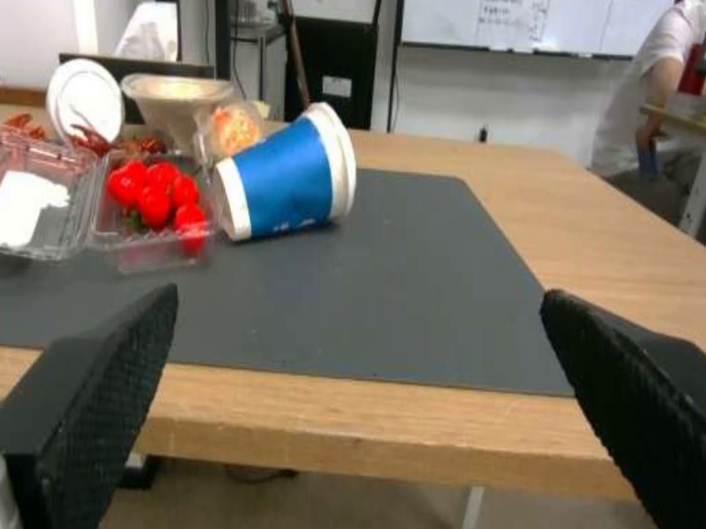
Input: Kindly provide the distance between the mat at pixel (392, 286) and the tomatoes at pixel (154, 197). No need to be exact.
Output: 22 centimeters.
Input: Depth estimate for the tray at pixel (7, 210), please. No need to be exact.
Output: 33 centimeters.
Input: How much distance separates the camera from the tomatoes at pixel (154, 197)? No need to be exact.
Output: 39 centimeters.
